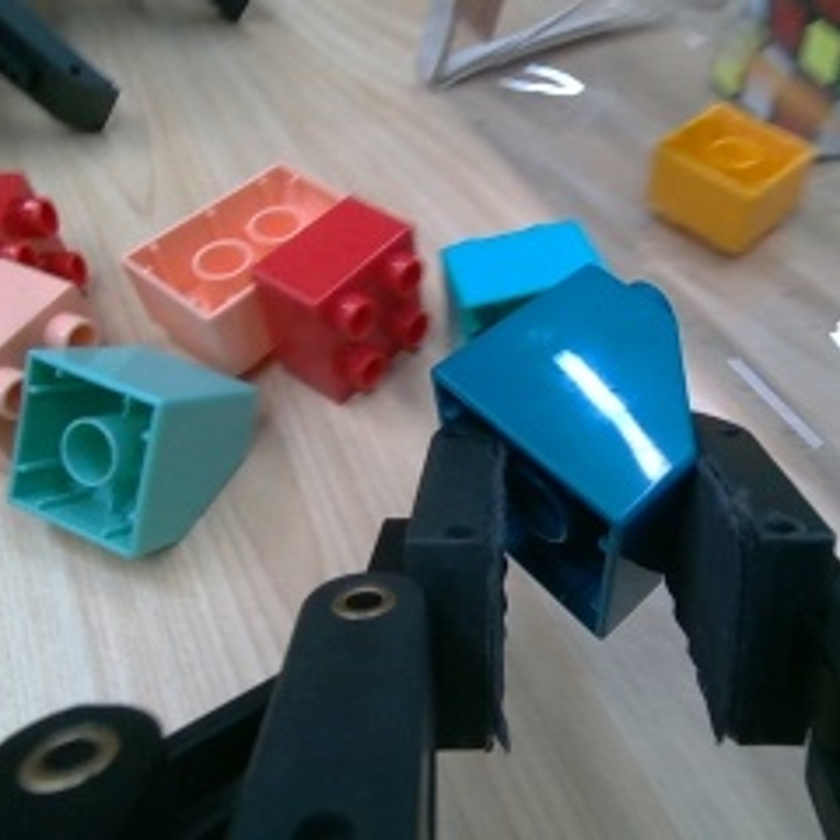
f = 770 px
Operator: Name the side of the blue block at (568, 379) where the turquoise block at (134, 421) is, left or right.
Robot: Left
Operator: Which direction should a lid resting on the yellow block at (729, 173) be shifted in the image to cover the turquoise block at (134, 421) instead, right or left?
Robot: Left
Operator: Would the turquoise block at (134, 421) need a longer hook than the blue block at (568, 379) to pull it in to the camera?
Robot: Yes
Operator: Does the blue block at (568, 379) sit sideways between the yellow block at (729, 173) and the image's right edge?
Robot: No
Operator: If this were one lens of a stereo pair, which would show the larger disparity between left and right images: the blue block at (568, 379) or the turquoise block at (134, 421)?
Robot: The blue block
